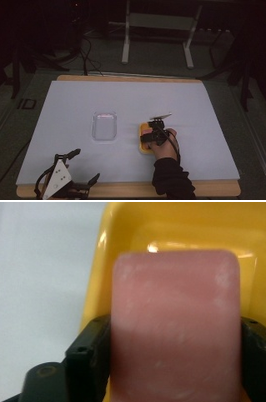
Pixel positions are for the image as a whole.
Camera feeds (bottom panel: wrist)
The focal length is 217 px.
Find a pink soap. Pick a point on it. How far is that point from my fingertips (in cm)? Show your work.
Where the fingertips would meet: pixel (167, 334), depth ≈ 11.2 cm
Pink soap: pixel (176, 341), depth ≈ 7.2 cm
Forward = object depth - fingertip depth = 7.2 - 11.2 = -4.0 cm
Right of the fingertips ≈ 0.0 cm
Down from the fingertips ≈ 0.0 cm
Total distance = sqrt(forward^2 + right^2 + down^2) = sqrt((-4.0)^2 + 0.0^2 + 0.0^2) = 4.0 cm
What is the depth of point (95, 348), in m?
0.068
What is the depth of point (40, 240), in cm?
14.5
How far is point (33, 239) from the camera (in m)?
0.146
